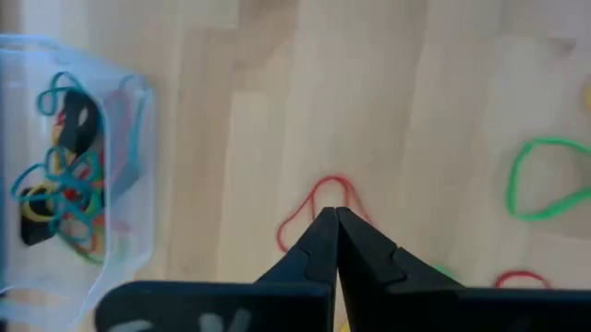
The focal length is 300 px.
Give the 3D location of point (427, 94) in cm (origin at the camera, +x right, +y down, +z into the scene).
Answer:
(9.3, -5.4, 21.4)

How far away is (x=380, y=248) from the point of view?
7.2cm

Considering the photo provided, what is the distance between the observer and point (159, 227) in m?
0.27

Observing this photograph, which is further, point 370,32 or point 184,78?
point 184,78

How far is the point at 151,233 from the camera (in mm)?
274

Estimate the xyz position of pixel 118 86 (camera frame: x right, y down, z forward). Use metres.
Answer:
(-0.156, -0.072, 0.257)

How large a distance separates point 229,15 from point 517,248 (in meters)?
0.28

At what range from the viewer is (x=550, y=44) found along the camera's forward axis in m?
0.20

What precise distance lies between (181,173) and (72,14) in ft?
0.56

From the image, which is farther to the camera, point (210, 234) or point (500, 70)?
point (210, 234)

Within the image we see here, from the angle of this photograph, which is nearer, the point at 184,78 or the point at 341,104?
the point at 341,104

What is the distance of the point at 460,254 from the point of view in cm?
22.3

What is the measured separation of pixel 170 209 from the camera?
267 millimetres

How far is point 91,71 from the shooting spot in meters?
0.26

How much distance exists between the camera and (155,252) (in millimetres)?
276

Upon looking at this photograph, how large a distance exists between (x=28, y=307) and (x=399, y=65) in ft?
1.43

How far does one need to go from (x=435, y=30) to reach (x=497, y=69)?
0.05 metres
